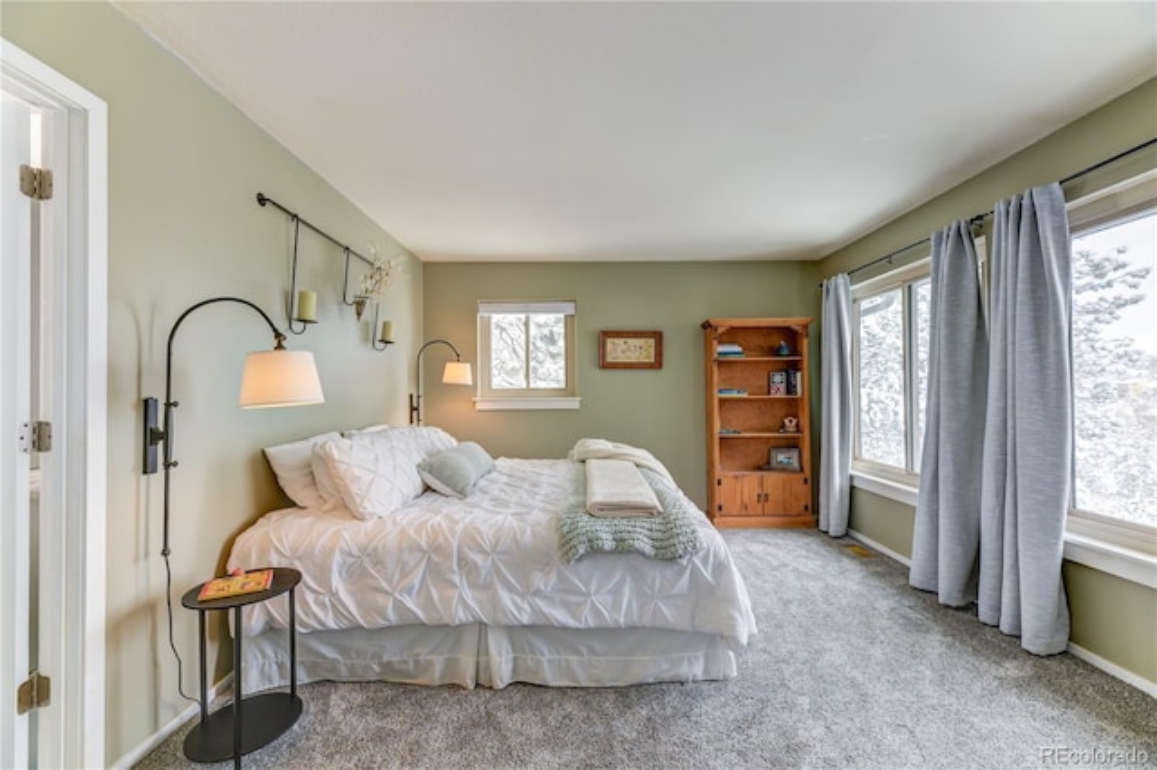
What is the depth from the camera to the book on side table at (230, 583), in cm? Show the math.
Edge pixels: (199, 591), (273, 579)
Actual size across the view ~ 24.9 cm
Size in the image = sqrt((273 - 199)**2 + (591 - 579)**2) = 75 px
Focal length ~ 480 px
Depth = focal length * actual size / size in the image = 480 * 24.9 / 75 = 159.4 cm
